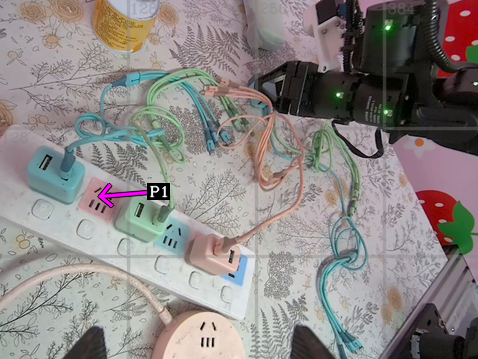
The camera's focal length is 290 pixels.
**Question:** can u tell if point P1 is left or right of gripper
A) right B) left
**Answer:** B)

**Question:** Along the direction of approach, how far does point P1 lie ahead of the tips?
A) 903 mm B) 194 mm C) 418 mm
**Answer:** B)

